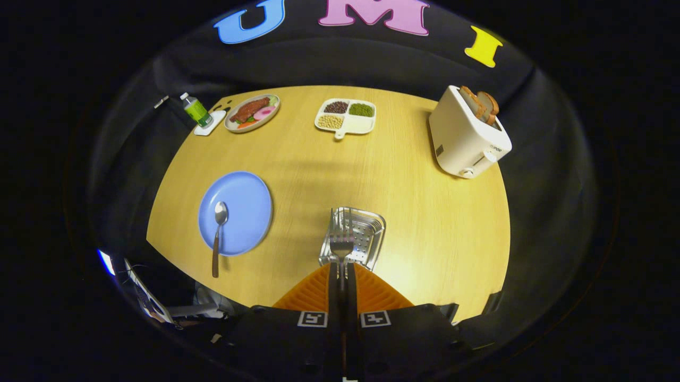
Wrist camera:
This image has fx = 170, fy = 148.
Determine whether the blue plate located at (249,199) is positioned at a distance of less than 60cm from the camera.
Yes.
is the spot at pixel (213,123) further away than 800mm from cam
No.
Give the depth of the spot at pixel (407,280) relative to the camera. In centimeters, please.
Roughly 27.2cm from the viewpoint.
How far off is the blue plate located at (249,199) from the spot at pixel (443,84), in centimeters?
It's about 82.4cm.
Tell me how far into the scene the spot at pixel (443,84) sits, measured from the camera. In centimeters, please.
About 47.1cm from the camera.
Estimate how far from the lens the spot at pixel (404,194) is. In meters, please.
Its depth is about 0.341m.
